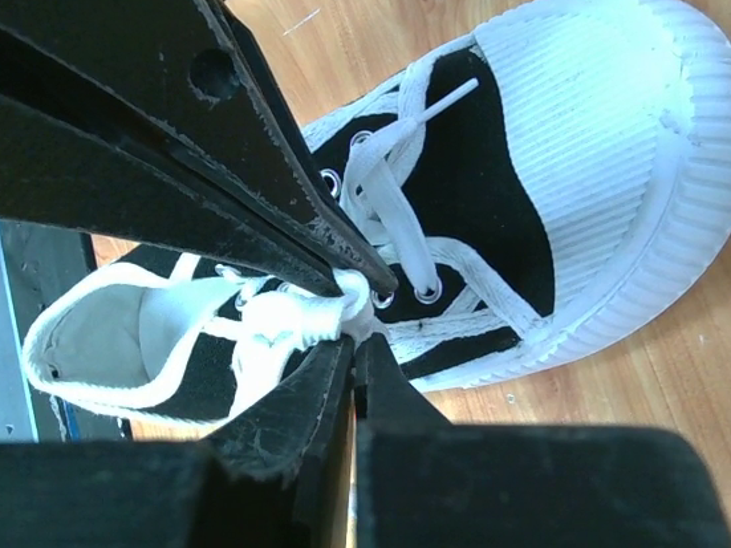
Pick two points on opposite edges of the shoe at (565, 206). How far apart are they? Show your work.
Physical span ≈ 8.7 cm
Opposite edges: (490, 21), (620, 338)
Apparent span = √((620 − 490)² + (338 − 21)²) = 343 px
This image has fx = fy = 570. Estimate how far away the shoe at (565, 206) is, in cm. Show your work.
Depth = focal length × physical span ÷ apparent span = 570 × 8.7 ÷ 343 = 14.5 cm
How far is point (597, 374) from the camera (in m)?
0.171
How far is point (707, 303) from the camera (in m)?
0.152
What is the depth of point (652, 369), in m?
0.162
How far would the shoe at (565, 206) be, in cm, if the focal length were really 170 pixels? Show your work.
Depth = focal length × physical span ÷ apparent span = 170 × 8.7 ÷ 343 = 4.3 cm
